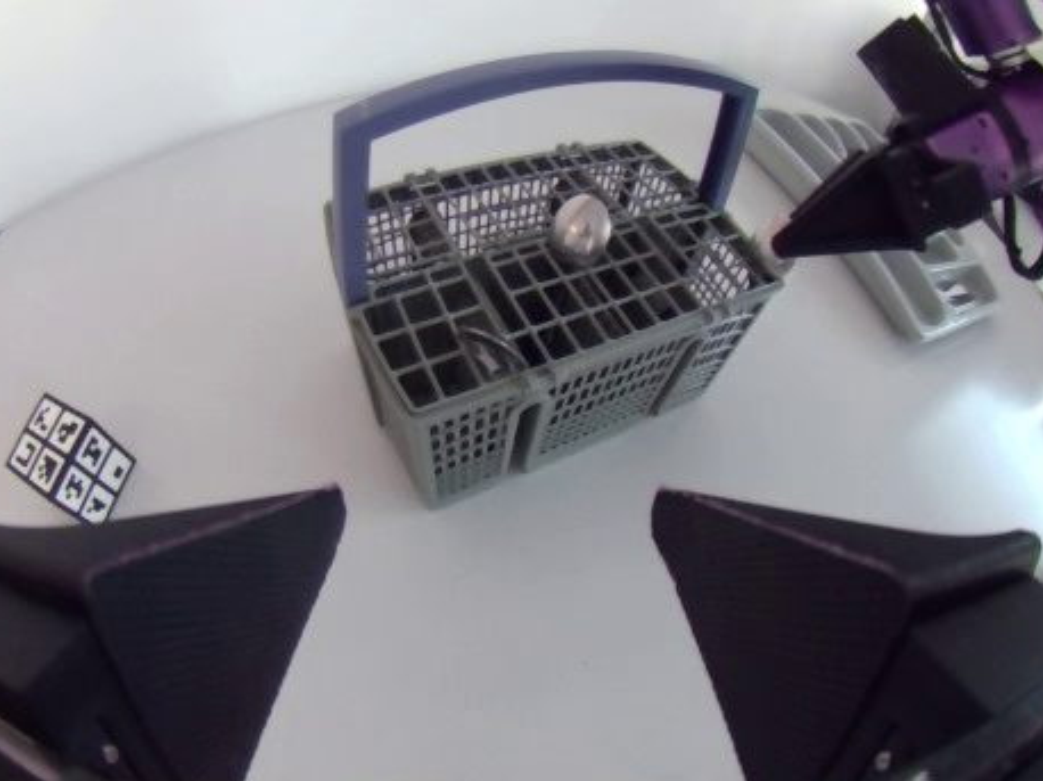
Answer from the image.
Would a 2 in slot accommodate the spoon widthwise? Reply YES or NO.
YES
